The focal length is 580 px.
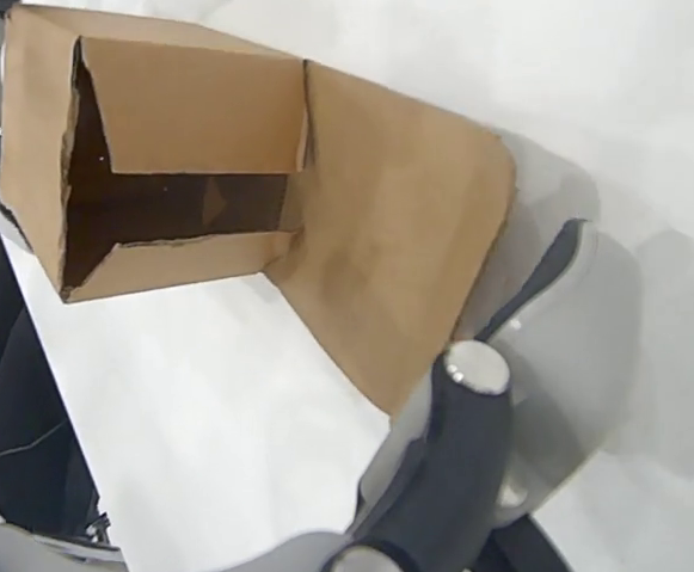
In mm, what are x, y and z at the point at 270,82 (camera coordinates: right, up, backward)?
(-22, 60, -165)

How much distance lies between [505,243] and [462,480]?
0.080 metres

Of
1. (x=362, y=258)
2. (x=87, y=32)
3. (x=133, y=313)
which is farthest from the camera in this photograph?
(x=133, y=313)

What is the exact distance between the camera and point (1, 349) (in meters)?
0.799

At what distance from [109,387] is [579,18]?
33.4 centimetres

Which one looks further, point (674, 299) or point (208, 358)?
point (208, 358)

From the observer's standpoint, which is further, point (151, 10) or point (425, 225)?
point (151, 10)

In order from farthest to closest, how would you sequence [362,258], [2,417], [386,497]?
[2,417], [362,258], [386,497]

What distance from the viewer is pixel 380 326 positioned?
166 millimetres

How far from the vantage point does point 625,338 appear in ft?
0.315

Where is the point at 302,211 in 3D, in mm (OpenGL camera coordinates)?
(-15, 24, -189)

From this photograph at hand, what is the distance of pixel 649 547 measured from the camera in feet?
0.447

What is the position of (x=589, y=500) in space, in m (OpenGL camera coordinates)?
(0.050, -0.045, -0.144)

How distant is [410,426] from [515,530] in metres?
0.024

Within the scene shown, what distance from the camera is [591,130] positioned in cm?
12.9

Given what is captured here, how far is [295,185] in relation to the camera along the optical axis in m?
0.191

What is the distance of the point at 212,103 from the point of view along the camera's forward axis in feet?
0.491

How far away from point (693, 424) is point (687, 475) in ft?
0.034

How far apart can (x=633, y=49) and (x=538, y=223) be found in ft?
0.132

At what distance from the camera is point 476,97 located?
0.479 feet

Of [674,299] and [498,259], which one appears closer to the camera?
[674,299]

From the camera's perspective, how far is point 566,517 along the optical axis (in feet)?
0.487

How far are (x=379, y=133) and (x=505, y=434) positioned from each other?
0.097 metres
